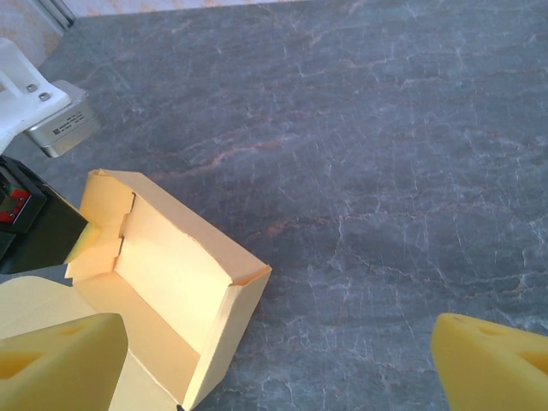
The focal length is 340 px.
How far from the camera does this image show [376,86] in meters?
0.360

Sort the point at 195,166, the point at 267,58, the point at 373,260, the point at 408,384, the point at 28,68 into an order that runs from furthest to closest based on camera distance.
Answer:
the point at 267,58, the point at 195,166, the point at 373,260, the point at 408,384, the point at 28,68

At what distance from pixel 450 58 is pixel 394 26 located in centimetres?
8.7

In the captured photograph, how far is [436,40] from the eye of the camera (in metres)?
0.367

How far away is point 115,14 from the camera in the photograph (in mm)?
616

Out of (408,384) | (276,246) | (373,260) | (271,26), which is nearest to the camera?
(408,384)

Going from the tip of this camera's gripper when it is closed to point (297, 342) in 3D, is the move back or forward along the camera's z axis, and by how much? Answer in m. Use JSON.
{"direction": "forward", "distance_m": 0.168}

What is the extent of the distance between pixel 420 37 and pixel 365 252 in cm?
26.4

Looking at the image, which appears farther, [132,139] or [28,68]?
[132,139]

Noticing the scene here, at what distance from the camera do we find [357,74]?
0.376m

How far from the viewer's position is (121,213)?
0.277m

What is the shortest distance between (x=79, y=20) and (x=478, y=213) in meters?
0.760

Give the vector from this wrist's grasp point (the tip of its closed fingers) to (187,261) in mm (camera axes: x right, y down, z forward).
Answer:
(-70, 11, 168)

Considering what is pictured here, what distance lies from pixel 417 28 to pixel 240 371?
40.3 cm

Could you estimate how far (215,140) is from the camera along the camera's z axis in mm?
388

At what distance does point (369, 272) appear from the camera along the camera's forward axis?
271 mm

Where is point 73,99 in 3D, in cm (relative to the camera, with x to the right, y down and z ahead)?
(-12.7, -6.4, 20.6)

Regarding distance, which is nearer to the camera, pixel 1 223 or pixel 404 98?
pixel 1 223

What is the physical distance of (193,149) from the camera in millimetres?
392

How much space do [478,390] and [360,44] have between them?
0.401 meters

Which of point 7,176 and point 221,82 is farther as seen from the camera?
point 221,82

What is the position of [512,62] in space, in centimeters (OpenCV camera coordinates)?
(23.1, -13.8, 32.6)

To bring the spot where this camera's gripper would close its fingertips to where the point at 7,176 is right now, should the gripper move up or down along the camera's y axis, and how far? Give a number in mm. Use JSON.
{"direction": "up", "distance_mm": 50}

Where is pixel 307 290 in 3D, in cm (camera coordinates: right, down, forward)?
(2.5, 7.3, 27.8)

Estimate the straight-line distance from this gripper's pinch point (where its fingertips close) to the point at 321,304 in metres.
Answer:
0.186

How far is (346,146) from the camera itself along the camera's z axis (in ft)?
1.096

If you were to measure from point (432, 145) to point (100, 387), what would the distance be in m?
0.309
